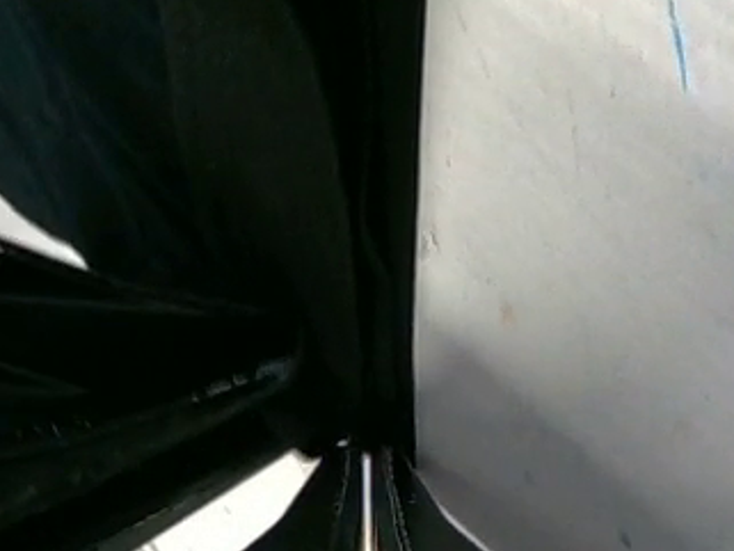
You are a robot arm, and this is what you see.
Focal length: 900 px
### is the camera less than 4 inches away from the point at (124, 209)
no

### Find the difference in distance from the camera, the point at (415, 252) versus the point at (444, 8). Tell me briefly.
The point at (415, 252) is 1.0 inches farther back.

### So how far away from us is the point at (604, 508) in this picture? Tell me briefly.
The depth is 4.6 inches.

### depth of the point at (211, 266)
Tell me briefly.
I'd say 6.1 inches.

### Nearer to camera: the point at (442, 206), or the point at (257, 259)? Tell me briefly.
The point at (442, 206) is closer to the camera.

